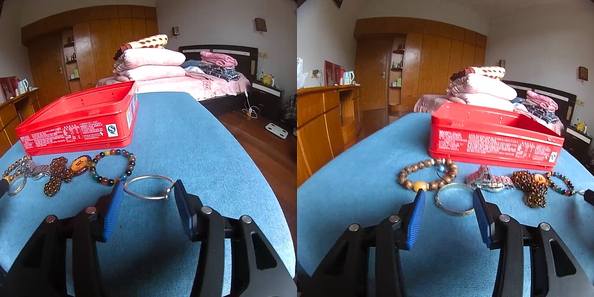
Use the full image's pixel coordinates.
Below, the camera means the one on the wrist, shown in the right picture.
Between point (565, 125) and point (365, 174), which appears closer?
point (365, 174)

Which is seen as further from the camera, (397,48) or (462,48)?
(462,48)

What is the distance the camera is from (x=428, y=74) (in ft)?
10.292

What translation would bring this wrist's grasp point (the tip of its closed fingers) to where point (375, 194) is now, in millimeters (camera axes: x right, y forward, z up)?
(-84, 11, -10)

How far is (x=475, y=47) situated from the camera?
10.502 feet

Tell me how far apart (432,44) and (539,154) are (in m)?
3.734

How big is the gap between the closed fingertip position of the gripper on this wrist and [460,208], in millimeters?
25

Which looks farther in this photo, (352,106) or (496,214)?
(352,106)

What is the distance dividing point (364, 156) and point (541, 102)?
1.973 meters

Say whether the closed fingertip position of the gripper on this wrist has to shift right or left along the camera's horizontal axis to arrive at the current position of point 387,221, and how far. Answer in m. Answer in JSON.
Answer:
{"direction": "left", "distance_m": 0.036}

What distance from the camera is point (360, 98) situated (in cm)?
193.1

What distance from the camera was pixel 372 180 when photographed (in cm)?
16.0

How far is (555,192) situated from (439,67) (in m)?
3.695

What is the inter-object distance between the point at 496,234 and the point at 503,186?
115 mm

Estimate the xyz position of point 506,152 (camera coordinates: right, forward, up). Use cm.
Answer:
(9.7, 20.9, -0.6)

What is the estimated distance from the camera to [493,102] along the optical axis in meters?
1.269

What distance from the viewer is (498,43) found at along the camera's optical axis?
9.321 ft

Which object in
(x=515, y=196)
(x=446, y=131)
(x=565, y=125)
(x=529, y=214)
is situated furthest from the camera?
(x=565, y=125)

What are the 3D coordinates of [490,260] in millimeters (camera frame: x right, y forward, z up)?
(36, 82, -89)

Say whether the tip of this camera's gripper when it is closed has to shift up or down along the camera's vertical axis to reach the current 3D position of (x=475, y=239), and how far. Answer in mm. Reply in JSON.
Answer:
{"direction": "down", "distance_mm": 37}

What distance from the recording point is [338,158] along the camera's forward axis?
0.192 meters

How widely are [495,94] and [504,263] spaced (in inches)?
56.62

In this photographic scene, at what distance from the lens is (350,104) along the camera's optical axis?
1.460m

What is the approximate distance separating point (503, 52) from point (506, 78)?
0.769 metres

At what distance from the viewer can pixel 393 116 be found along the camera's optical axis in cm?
303.9

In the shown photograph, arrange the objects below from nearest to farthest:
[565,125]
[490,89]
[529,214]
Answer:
[529,214]
[490,89]
[565,125]

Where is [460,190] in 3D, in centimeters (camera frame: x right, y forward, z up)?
(1.8, 16.3, -5.0)
